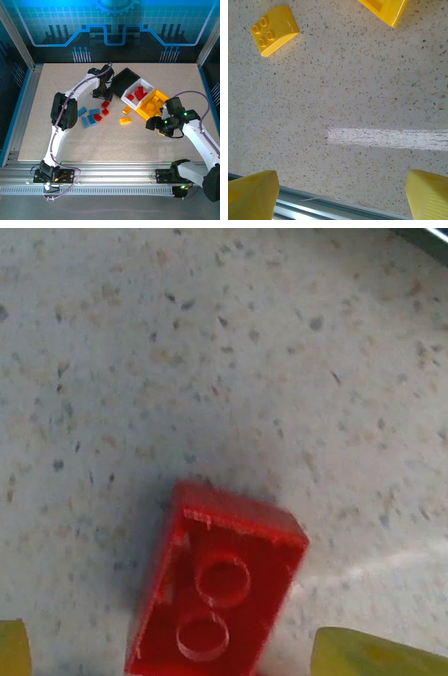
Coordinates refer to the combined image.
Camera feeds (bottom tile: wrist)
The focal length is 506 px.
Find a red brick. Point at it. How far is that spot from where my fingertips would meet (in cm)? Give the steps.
Where the fingertips would meet: pixel (170, 651), depth: about 9.3 cm
Red brick: pixel (216, 591), depth: about 12.0 cm
Ahead = object depth - fingertip depth = 12.0 - 9.3 = 2.7 cm
Right of the fingertips: about 1.1 cm
Down from the fingertips: about -0.5 cm
Total distance = sqrt(ahead^2 + right^2 + down^2) = sqrt(2.7^2 + 1.1^2 + (-0.5)^2) = 3.0 cm
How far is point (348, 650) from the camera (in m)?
0.078
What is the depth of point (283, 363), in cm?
12.6
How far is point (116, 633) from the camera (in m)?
0.149
